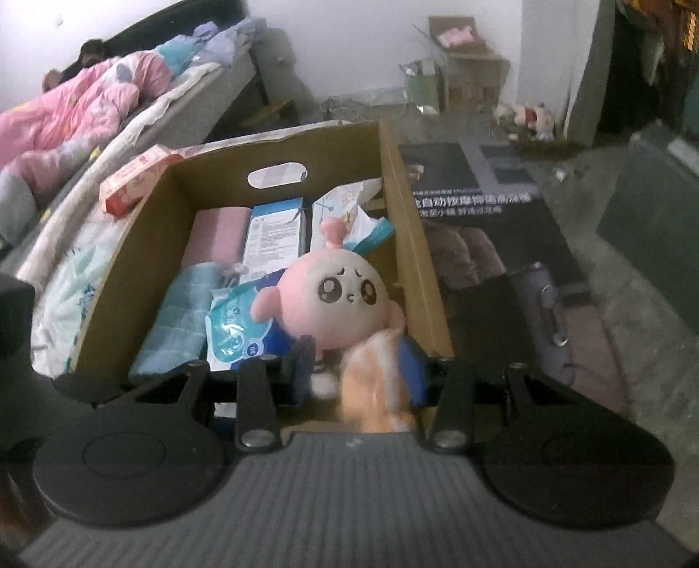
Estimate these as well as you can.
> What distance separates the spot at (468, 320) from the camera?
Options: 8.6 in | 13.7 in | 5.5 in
13.7 in
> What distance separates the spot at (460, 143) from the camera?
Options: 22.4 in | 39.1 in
22.4 in
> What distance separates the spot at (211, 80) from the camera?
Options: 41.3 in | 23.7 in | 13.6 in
41.3 in
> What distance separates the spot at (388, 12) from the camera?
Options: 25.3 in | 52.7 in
52.7 in
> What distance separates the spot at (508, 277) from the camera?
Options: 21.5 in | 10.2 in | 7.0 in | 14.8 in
14.8 in
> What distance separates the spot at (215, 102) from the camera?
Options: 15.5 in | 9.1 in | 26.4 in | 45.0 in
45.0 in
